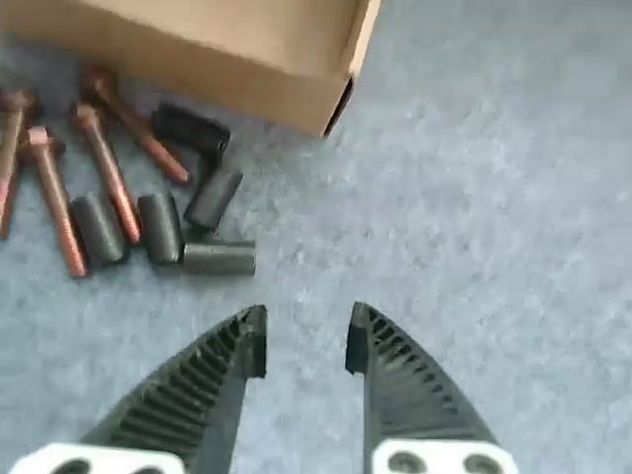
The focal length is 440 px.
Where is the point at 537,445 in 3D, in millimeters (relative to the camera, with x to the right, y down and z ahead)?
(112, 109, 233)

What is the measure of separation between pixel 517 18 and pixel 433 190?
0.13m

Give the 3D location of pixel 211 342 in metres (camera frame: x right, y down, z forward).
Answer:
(-0.027, 0.025, 0.108)

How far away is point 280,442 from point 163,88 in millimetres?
187

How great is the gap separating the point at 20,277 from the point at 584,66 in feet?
1.09

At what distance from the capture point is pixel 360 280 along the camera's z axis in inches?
9.09

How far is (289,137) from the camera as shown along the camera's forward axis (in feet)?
0.78

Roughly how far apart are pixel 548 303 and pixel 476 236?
0.05 meters

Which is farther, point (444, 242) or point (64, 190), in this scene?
point (444, 242)

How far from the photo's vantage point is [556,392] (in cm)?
23.5

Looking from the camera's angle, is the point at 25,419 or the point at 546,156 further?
the point at 546,156

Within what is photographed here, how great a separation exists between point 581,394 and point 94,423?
24.2 centimetres

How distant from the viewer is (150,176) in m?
0.22

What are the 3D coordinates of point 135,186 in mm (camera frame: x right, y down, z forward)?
(-92, -25, 219)

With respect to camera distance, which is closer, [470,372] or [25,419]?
[25,419]

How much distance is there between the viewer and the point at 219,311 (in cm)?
21.7

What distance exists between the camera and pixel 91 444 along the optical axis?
7.6 centimetres

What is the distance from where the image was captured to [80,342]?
20.5cm

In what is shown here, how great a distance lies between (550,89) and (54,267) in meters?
0.29

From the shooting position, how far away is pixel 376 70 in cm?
25.3

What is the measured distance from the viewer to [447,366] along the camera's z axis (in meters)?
0.23
